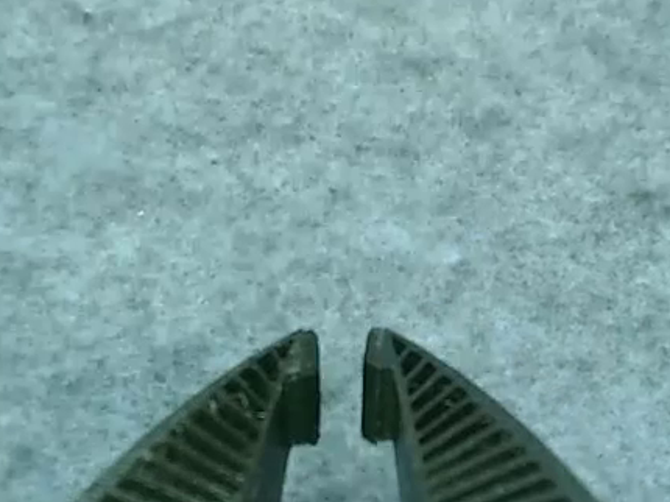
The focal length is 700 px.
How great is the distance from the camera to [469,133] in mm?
154

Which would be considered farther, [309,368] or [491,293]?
[491,293]

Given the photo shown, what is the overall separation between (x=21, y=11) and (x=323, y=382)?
0.355ft

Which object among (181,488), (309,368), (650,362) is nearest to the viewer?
(181,488)

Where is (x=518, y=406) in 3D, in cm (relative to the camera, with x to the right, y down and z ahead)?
(3.8, 3.2, 14.5)

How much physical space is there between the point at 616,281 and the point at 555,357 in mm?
21

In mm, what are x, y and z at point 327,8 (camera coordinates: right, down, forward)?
(-2, -56, 160)

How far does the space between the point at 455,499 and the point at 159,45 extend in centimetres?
12.0

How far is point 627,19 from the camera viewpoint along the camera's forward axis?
6.15 inches

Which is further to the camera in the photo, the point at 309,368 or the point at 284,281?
the point at 284,281

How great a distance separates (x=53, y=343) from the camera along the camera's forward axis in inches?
5.98

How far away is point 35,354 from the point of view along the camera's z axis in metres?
0.152

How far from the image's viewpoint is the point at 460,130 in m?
0.155

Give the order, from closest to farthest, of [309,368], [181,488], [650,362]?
1. [181,488]
2. [309,368]
3. [650,362]

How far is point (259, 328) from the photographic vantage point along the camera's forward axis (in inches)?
5.90

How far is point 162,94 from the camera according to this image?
159 mm

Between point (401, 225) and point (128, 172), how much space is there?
61 millimetres

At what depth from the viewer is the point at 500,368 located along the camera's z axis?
146mm

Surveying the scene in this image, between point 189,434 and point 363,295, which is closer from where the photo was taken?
point 189,434

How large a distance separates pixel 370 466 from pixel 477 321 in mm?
37

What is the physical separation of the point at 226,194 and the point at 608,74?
0.295ft

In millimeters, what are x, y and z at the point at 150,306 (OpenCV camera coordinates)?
(-39, 12, 152)

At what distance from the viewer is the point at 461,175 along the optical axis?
0.153m
